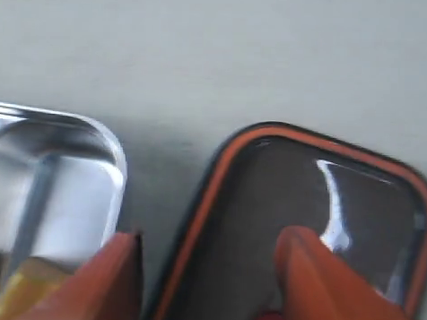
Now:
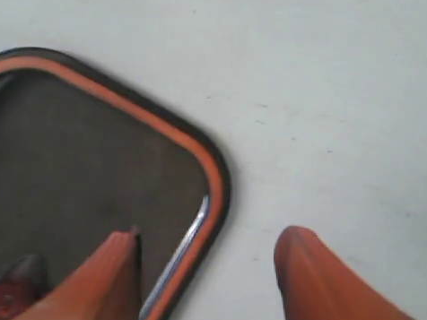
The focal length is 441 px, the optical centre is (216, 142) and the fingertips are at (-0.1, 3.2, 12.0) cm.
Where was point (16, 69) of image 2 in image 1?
[262, 136]
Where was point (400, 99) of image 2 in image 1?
out of view
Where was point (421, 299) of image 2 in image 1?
out of view
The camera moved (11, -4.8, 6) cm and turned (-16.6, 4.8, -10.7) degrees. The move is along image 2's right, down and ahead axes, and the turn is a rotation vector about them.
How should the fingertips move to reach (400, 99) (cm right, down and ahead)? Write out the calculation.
Match in image 1: out of view, so can't triangulate
Estimated depth ≈ 25.0 cm
Right of the camera = (x - centre x) · depth / focal length = (400 - 216) · 25.0 / 441 = 10.4 cm
Down from the camera = (y - centre y) · depth / focal length = (99 - 142) · 25.0 / 441 = -2.4 cm
Offset = (right, down, depth) - fingertips = (10.4, -2.4, 25.0) - (-0.1, 3.2, 12.0) = (10.5, -5.6, 13.0) cm
Would the fingertips close on that exact spot? no
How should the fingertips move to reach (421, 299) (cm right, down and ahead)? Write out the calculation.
Match in image 1: out of view, so can't triangulate
Estimated depth ≈ 25.9 cm
Right of the camera ≈ 11.9 cm
Down from the camera ≈ 9.1 cm
Offset = (right, down, depth) - fingertips = (11.9, 9.1, 25.9) - (-0.1, 3.2, 12.0) = (12.0, 5.9, 13.9) cm
Would the fingertips close on that exact spot? no
